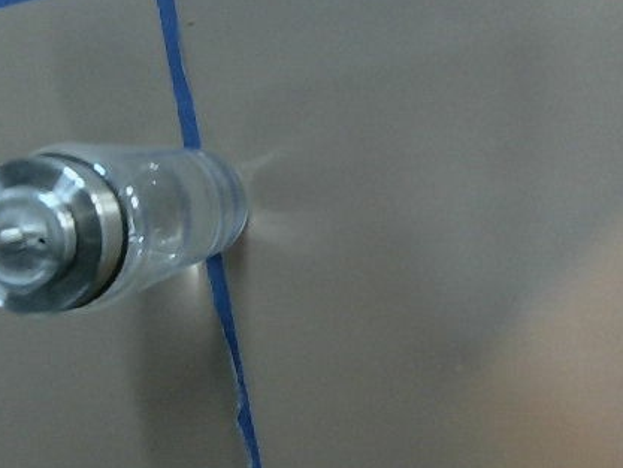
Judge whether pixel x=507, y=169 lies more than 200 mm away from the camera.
yes
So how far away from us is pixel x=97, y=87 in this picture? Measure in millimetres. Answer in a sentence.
Looking through the camera, pixel x=97, y=87 is about 381 mm away.
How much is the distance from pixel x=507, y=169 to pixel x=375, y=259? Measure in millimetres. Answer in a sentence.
Measured in 3D, the distance from pixel x=507, y=169 to pixel x=375, y=259 is 83 mm.
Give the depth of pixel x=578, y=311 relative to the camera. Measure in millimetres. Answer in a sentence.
Seen from the camera, pixel x=578, y=311 lies at a depth of 363 mm.
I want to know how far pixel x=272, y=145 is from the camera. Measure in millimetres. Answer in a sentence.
Pixel x=272, y=145 is at a depth of 373 mm.
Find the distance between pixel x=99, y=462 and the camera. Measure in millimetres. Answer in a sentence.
In this image, the depth of pixel x=99, y=462 is roughly 409 mm.
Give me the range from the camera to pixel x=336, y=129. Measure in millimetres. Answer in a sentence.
Pixel x=336, y=129 sits 367 mm from the camera.
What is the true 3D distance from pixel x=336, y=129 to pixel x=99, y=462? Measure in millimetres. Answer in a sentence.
Measured point to point, pixel x=336, y=129 and pixel x=99, y=462 are 240 mm apart.
